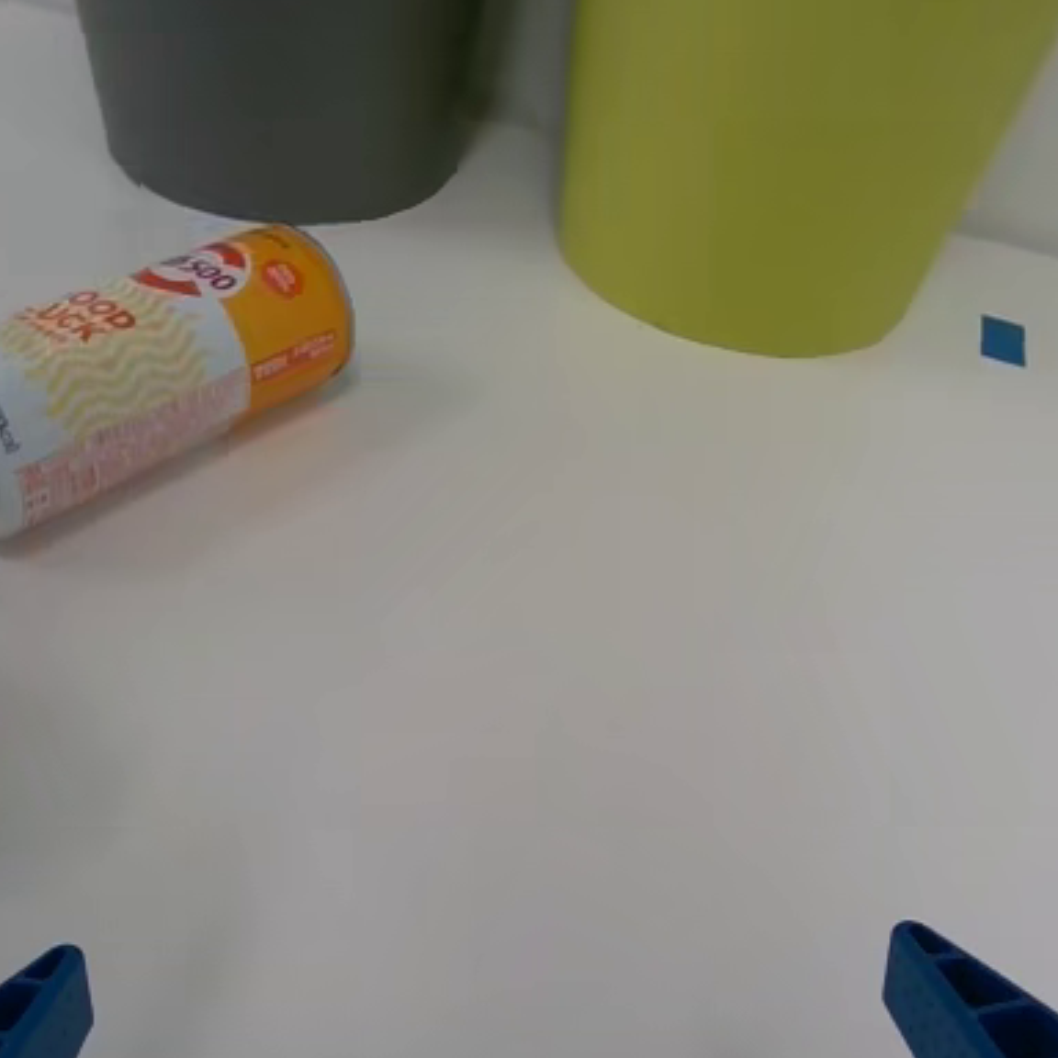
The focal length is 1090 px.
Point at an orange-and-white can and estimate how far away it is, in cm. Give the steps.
Pixel: (122, 370)
Endpoints: (86, 289), (161, 463)
Apparent size = sqrt((161 - 86)**2 + (463 - 289)**2) = 189 px
Actual size ~ 5.3 cm
Depth = focal length * actual size / apparent size = 1090 * 5.3 / 189 = 30.6 cm
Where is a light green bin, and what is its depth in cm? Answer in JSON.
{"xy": [838, 28], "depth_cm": 33.7}
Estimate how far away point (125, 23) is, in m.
0.408
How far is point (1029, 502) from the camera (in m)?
0.384
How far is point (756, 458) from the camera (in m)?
0.381
